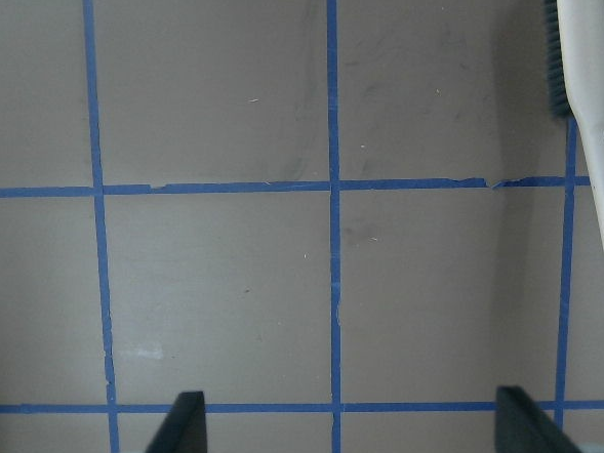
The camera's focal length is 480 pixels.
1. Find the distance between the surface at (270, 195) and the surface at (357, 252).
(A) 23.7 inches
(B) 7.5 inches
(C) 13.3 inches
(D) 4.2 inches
(D)
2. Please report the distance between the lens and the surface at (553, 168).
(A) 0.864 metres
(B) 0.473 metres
(B)
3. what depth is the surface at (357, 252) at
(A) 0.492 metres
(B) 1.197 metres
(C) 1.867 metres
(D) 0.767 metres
(A)
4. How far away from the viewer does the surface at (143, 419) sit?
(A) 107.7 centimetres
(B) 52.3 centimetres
(B)
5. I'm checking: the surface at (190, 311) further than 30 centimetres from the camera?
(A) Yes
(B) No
(A)
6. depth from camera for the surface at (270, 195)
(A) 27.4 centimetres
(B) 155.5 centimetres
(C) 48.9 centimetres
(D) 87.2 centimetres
(C)
